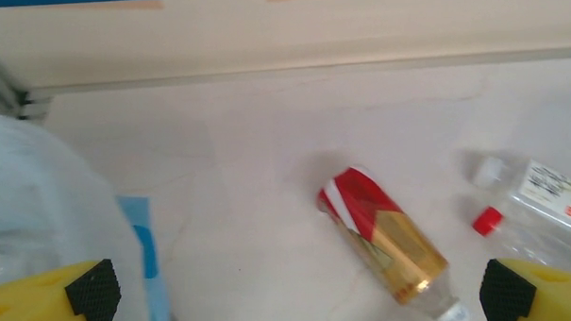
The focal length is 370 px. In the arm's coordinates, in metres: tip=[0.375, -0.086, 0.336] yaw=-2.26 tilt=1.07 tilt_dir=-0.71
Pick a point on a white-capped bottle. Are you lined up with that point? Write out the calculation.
White-capped bottle: pixel (545, 193)
Where the gripper would land if it went straight down: below the picture
Offset right in the picture ≈ 0.280 m
Offset up in the picture ≈ 0.161 m
Picture right, in the arm's axes = (cos(yaw), sin(yaw)) = (cos(-2.26), sin(-2.26)) = (-0.636, -0.772)
Picture up, in the arm's axes = (-sin(yaw), cos(yaw)) = (0.772, -0.636)
Move = offset right × picture right + offset up × picture up = 0.280 × (-0.636, -0.772) + 0.161 × (0.772, -0.636) = (-0.054, -0.319) m
Target = tip + move = (0.375, -0.086) + (-0.054, -0.319) = (0.321, -0.405) m
Distance to move = √((-0.054)² + (-0.319)²) = 0.324 m
Lined up (within 0.02 m)? 0.324 ≥ 0.02, so no
